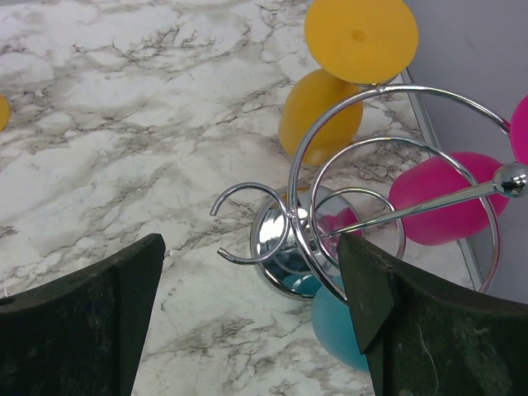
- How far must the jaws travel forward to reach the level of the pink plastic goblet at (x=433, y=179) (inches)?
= 3.7
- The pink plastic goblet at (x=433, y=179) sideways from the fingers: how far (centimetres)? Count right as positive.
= +14.3
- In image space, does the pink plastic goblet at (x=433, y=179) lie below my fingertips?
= no
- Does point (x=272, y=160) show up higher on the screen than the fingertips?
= yes
